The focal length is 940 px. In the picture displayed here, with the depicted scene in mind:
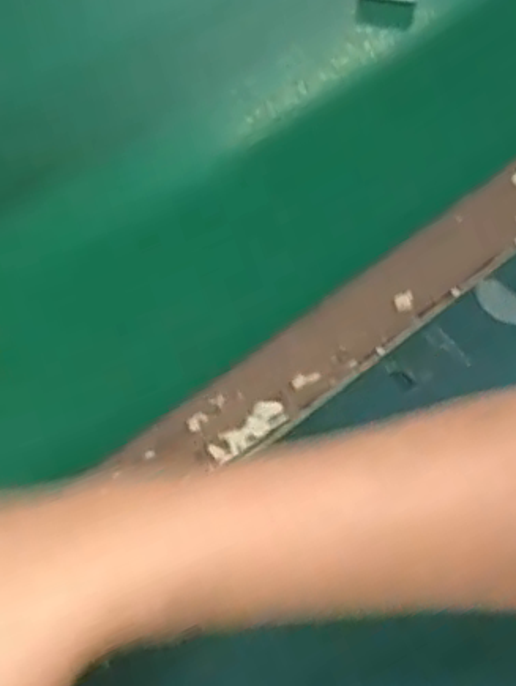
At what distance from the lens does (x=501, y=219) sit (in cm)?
52.0

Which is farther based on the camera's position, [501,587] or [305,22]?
[305,22]

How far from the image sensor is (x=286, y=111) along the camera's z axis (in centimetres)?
58.9

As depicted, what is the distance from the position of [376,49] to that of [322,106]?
0.195 ft

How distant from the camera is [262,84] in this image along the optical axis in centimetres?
59.7

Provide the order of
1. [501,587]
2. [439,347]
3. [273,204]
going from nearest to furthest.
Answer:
[501,587] < [439,347] < [273,204]

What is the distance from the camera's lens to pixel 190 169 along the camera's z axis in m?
0.58

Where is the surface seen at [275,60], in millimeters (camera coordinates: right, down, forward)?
(11, -183, 606)

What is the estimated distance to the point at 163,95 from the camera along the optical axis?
1.943ft

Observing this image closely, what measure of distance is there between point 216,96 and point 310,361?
0.21 metres

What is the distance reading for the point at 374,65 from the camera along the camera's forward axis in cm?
60.9

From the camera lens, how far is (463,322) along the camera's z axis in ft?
1.61

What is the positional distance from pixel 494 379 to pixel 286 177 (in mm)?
199

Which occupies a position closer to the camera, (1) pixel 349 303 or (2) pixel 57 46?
(1) pixel 349 303

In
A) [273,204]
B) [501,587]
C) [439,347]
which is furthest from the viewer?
[273,204]

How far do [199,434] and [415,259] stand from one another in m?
0.15

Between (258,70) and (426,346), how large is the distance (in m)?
0.23

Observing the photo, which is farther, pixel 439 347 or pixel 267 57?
pixel 267 57

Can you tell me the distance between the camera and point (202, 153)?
57.9 centimetres

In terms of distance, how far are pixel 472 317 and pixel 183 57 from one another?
259mm

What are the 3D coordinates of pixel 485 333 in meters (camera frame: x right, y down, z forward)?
(0.120, -0.005, 0.490)

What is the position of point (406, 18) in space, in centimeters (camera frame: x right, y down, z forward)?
(10.0, -22.1, 62.6)

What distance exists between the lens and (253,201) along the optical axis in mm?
587
